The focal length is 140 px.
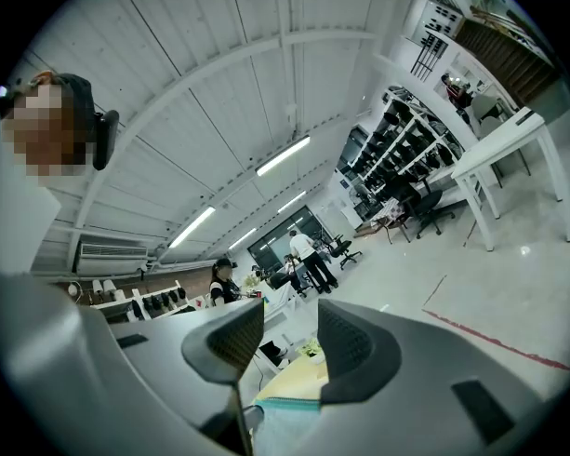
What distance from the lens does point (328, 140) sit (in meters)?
3.437

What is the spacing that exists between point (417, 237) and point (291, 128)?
9.627ft

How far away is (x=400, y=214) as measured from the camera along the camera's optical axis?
1.880 m

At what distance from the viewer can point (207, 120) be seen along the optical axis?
4.523 ft

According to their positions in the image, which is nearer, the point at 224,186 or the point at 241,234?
the point at 224,186

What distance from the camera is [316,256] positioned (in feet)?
8.942

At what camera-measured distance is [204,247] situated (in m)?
4.182

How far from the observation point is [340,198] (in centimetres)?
463.5

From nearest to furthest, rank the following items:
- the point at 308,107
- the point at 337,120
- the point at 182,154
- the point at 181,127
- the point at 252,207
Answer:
the point at 181,127
the point at 182,154
the point at 308,107
the point at 337,120
the point at 252,207

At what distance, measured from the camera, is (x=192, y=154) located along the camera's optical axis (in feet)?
5.338

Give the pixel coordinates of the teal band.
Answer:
(287, 404)

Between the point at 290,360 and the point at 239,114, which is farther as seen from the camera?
the point at 239,114

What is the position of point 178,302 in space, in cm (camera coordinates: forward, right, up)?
(220.6, -213.1, -146.8)

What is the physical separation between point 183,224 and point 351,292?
348.6 centimetres

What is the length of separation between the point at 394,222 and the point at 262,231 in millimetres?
3659

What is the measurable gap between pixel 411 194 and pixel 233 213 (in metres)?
3.979

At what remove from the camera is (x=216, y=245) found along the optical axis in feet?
14.593

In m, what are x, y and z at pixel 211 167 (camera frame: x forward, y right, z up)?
(2.052, -1.198, 0.992)
